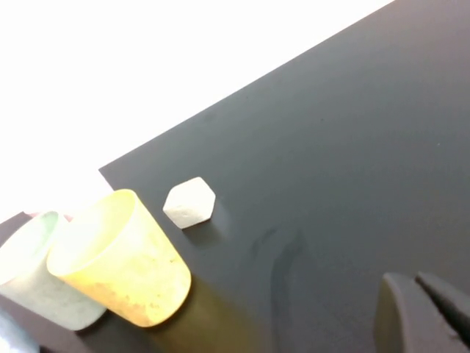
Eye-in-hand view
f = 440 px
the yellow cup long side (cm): 9
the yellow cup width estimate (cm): 6
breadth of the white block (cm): 4
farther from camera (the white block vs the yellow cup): white block
